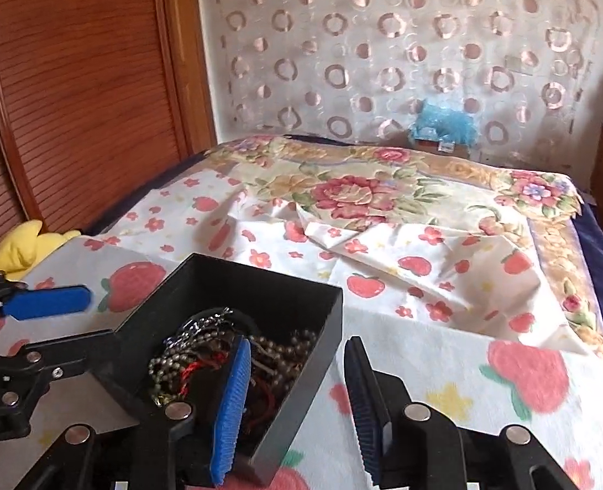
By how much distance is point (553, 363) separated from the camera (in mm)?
207

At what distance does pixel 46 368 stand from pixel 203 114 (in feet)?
7.484

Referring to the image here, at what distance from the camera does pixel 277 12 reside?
1.700 m

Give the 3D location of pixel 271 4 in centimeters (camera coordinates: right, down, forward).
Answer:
(-17.3, -145.2, 167.7)

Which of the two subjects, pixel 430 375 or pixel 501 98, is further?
pixel 501 98

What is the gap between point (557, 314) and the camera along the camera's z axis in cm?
44.9

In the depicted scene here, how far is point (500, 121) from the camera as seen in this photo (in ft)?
5.193

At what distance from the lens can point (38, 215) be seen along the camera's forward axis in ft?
2.470

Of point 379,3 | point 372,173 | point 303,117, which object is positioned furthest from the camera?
point 303,117

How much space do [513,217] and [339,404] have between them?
0.945 m

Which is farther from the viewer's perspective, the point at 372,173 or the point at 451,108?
the point at 451,108

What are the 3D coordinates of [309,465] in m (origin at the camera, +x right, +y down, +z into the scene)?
(0.005, 0.133, 0.176)

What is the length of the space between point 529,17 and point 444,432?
2.036 metres

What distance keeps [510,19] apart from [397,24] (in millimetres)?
644

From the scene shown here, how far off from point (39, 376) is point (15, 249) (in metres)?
0.600

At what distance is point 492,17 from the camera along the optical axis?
1289 millimetres

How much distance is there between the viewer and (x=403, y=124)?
1859 millimetres

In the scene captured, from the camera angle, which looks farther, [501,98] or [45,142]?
[501,98]

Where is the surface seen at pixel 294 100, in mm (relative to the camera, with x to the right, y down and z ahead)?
(-43, -908, 2006)

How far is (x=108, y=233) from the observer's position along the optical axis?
75.4 centimetres

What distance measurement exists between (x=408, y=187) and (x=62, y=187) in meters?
1.086

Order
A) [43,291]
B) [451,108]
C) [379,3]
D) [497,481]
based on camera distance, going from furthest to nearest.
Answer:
[451,108] > [379,3] > [43,291] > [497,481]

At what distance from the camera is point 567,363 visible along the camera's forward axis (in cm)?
20.4
